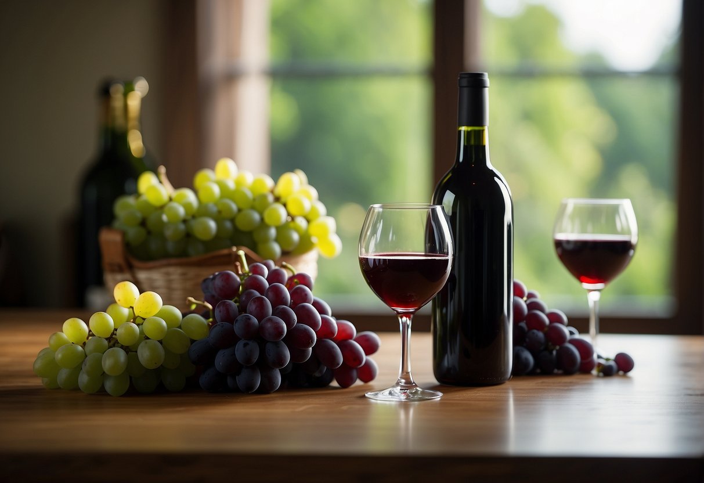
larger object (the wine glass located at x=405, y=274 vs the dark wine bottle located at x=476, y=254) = dark wine bottle
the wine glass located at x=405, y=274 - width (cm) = 8.0
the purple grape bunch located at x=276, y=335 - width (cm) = 16.4
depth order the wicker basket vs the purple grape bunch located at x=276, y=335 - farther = wicker basket
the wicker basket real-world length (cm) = 25.4
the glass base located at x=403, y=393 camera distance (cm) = 109.3
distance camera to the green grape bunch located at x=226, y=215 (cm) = 147.7
